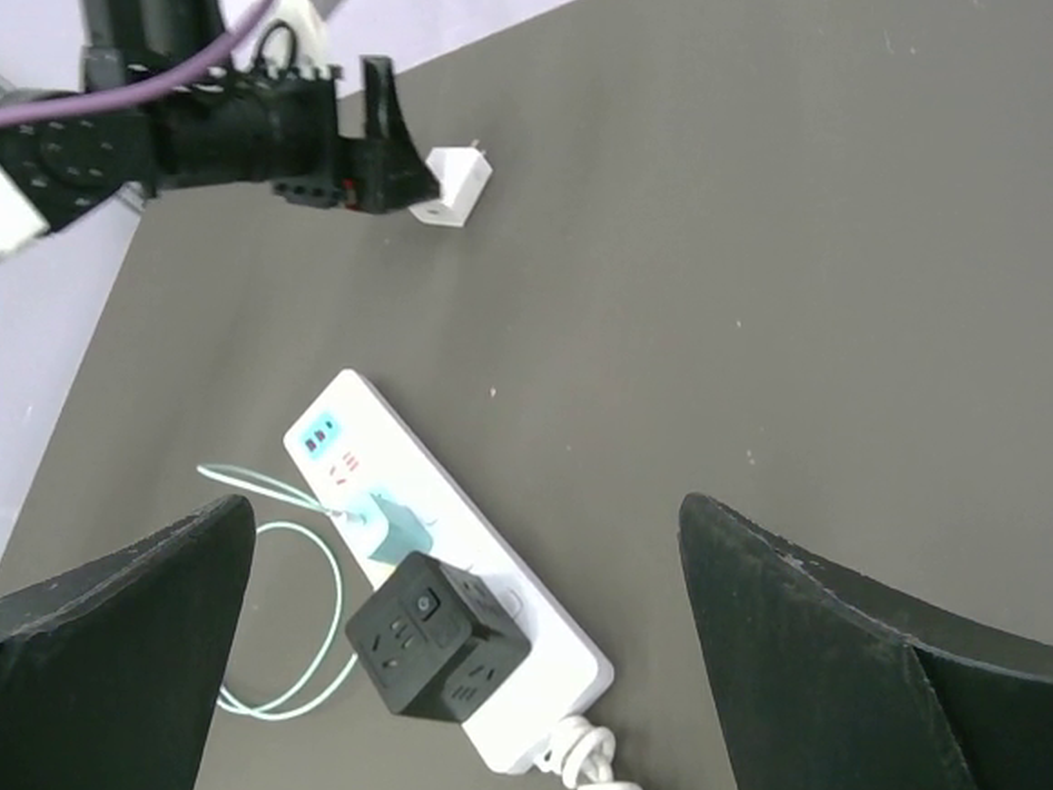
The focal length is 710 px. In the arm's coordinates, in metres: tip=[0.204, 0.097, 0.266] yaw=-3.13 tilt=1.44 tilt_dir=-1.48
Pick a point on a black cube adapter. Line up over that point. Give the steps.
Black cube adapter: at (433, 634)
Where the gripper would land: (740, 697)
Offset right in the image ≈ -0.120 m
Offset up in the image ≈ 0.026 m
Image right, in the arm's axes = (cos(yaw), sin(yaw)) = (cos(-3.13), sin(-3.13)) = (-1.000, -0.012)
Image up, in the arm's axes = (-sin(yaw), cos(yaw)) = (0.012, -1.000)
Move = offset right · image right + offset up · image up = -0.120 · (-1.000, -0.012) + 0.026 · (0.012, -1.000) = (0.120, -0.025) m
Goal = tip + move = (0.204, 0.097) + (0.120, -0.025) = (0.324, 0.072) m
Length of the move = √(0.120² + (-0.025)²) = 0.123 m
Lined up before moving (within 0.02 m)? 0.123 ≥ 0.02, so no
